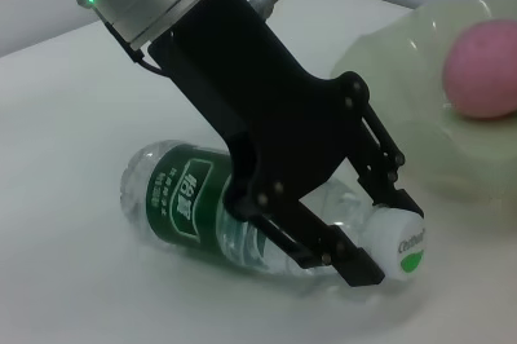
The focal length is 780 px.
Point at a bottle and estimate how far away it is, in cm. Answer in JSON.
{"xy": [173, 182], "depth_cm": 42.3}
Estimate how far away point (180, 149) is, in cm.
44.4
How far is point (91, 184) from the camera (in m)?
0.57
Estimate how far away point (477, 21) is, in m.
0.55
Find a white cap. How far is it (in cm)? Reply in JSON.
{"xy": [394, 232], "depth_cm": 36.6}
